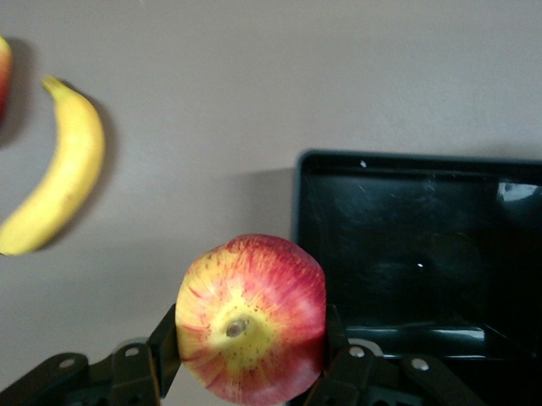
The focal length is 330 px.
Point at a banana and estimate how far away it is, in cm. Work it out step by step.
Position in the image: (55, 194)
Edge pixels: (36, 250), (81, 94)
Size in the image = sqrt((81 - 36)^2 + (250 - 94)^2) = 162 px
True size ≈ 17.0 cm
Depth = focal length * true size / size in the image = 330 * 17.0 / 162 = 34.6 cm
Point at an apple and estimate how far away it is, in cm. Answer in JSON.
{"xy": [251, 305], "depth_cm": 12.6}
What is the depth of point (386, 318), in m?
0.38
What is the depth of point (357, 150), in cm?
36.2
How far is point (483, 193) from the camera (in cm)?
36.9
